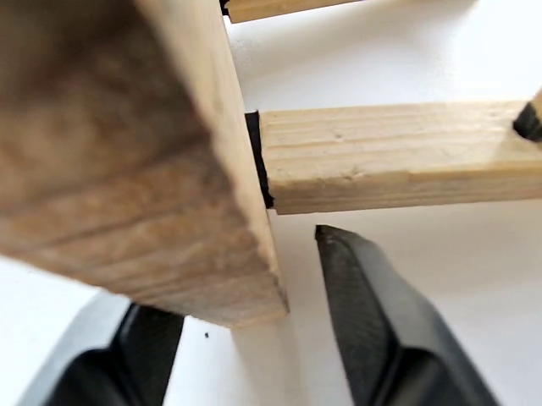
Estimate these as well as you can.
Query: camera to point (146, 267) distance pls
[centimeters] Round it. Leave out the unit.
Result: 5
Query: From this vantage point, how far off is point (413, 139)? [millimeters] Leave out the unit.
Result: 82
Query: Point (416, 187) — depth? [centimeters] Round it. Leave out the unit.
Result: 8
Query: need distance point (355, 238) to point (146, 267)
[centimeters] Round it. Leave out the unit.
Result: 5
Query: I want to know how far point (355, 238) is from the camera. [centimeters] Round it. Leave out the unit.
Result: 7
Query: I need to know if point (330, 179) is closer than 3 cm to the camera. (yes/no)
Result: no
